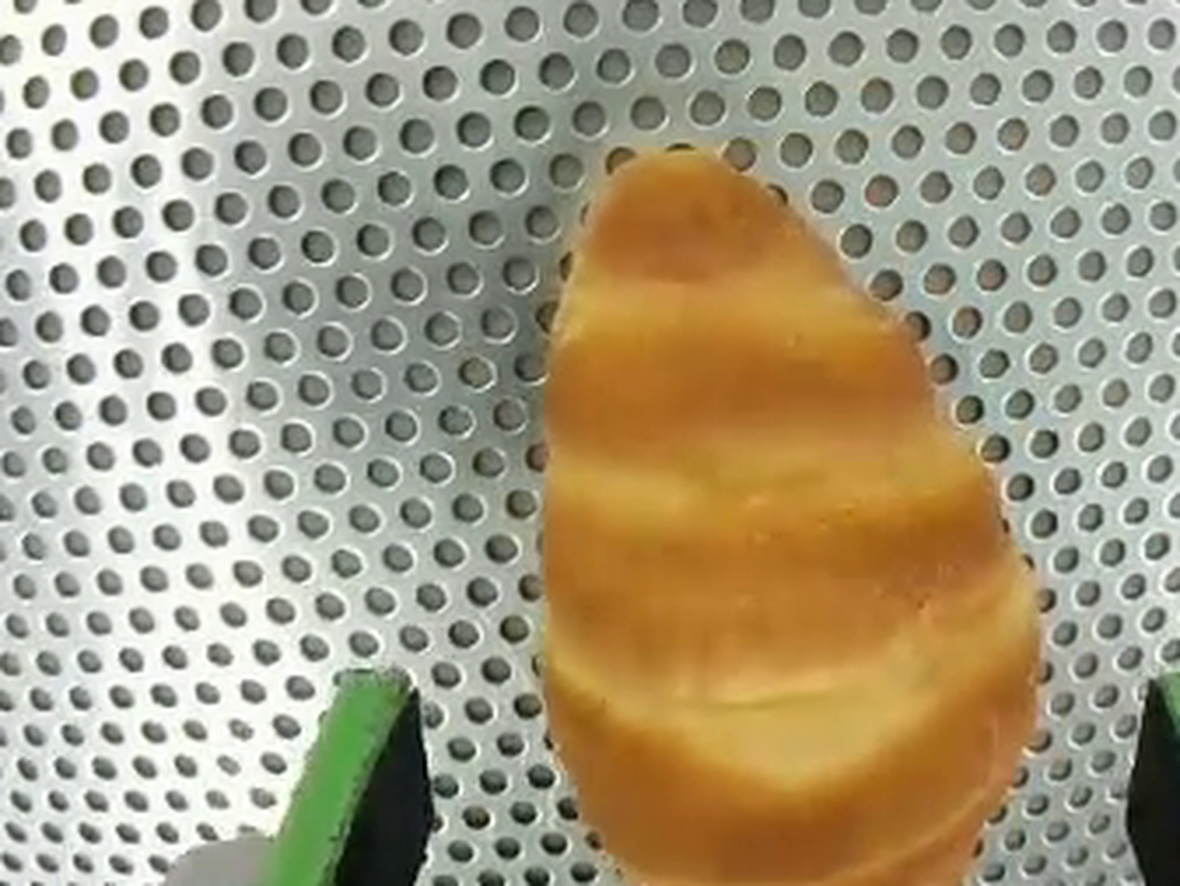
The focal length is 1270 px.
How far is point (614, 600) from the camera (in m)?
0.150
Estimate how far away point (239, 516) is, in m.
0.180
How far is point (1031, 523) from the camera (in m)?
0.200
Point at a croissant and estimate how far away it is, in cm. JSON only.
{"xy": [775, 586], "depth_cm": 14.7}
